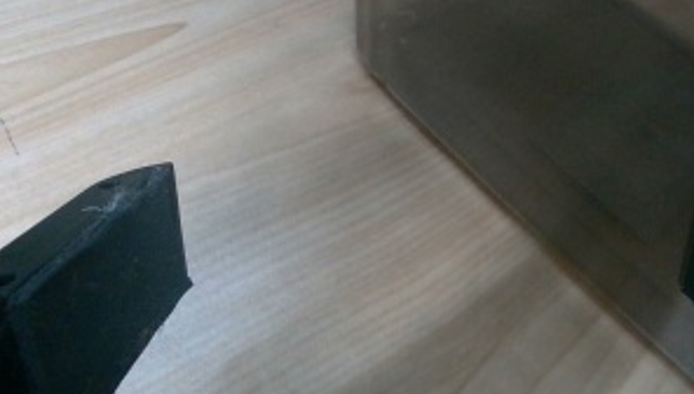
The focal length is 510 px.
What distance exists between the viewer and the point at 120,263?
72 mm

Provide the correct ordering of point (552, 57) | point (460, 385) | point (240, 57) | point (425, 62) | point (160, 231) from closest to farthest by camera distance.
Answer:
point (160, 231) → point (552, 57) → point (460, 385) → point (425, 62) → point (240, 57)

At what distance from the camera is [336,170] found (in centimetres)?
15.8

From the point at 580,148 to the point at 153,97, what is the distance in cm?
12.9

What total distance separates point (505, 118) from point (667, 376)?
3.29 inches

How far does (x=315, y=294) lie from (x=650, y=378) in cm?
9.4

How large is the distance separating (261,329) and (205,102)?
0.250 ft

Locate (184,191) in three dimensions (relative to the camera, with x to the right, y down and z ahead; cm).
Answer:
(-4.7, -0.2, 15.1)

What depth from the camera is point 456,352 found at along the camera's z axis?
0.14 meters

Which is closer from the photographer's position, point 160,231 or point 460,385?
point 160,231

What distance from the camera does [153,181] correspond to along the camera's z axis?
0.259ft

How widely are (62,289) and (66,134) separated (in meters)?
0.11

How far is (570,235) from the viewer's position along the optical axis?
143mm

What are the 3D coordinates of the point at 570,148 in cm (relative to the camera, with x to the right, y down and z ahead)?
(5.4, -1.2, 11.8)

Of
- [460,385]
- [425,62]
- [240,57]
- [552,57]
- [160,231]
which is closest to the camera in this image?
[160,231]

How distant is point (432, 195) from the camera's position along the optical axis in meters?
0.16

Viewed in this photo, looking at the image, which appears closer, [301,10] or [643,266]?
[643,266]

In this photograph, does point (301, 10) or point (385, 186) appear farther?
point (301, 10)

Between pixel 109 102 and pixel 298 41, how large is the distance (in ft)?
0.22

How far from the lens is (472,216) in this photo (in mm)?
154

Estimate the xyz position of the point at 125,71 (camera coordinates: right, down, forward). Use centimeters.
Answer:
(-7.3, -4.1, 17.0)

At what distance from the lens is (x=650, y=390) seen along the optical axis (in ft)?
0.44

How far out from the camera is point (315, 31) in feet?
0.61
